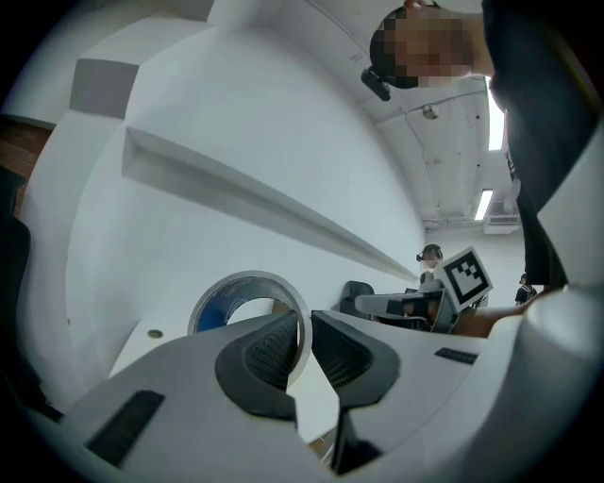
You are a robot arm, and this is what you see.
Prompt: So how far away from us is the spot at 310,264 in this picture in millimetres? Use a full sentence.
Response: The scene depth at the spot at 310,264 is 1000 millimeters.

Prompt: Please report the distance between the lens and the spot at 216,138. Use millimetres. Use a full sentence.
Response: The range from the camera to the spot at 216,138 is 494 millimeters.

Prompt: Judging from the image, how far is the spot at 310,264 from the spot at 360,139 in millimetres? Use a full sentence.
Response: Between the spot at 310,264 and the spot at 360,139, the distance is 1366 millimeters.

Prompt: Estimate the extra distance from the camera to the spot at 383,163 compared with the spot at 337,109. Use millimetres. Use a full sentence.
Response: The depth gap between the spot at 337,109 and the farther spot at 383,163 is 523 millimeters.

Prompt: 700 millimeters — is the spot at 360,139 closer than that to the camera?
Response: no

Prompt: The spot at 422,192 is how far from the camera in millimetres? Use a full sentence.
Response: From where the picture was taken, the spot at 422,192 is about 2239 millimeters away.

